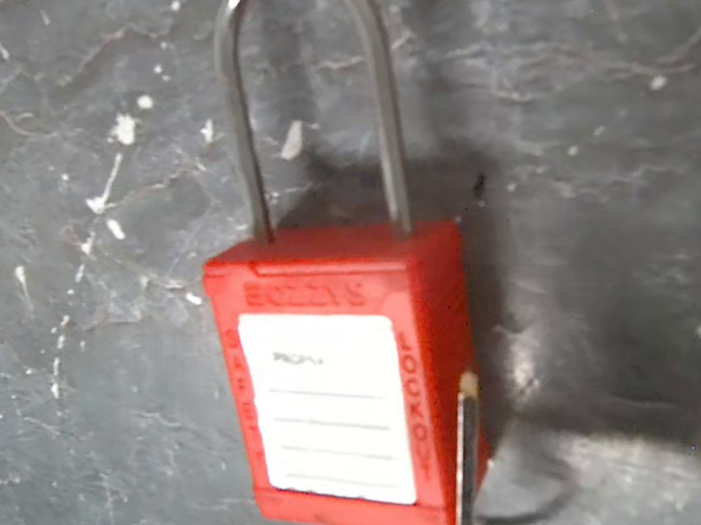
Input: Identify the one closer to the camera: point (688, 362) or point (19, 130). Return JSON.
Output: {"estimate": "point (688, 362)"}
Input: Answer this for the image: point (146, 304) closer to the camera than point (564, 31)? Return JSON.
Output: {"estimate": false}
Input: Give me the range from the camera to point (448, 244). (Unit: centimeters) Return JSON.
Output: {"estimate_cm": 10.7}
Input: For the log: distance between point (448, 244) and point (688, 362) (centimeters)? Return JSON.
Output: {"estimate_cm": 4.2}
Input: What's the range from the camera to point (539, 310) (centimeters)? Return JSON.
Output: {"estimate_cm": 11.1}
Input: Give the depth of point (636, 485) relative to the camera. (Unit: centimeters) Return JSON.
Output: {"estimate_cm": 11.2}
